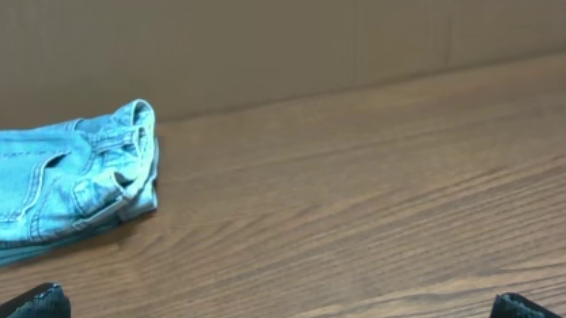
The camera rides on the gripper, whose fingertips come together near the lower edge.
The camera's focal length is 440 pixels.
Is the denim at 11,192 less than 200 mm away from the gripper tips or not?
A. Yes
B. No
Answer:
B
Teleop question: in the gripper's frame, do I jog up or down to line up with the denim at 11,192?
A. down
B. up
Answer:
A
